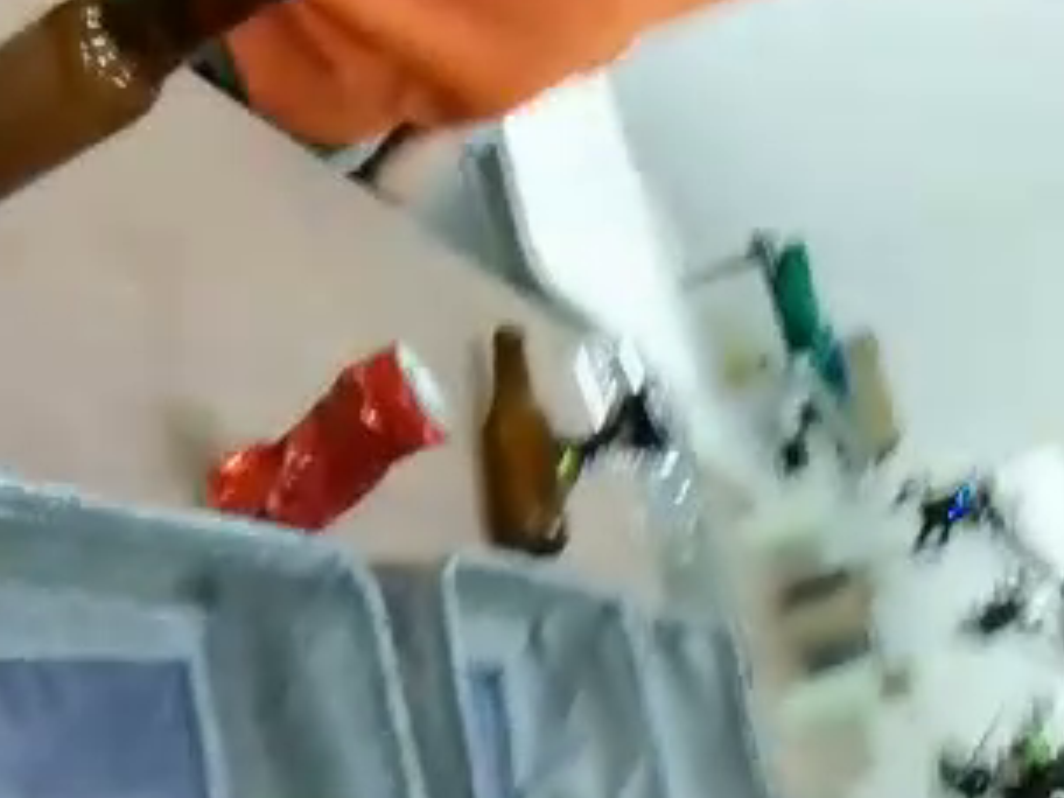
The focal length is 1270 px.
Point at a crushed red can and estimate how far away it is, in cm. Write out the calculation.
Pixel: (383, 411)
Endpoints: (304, 416), (362, 495)
Apparent span = √((362 - 304)² + (495 - 416)²) = 98 px
Physical span ≈ 4.5 cm
Distance = focal length · physical span / apparent span = 1270 · 4.5 / 98 = 58.3 cm
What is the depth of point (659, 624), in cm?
109.1
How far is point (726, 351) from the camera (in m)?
2.57
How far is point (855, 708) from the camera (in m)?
2.16
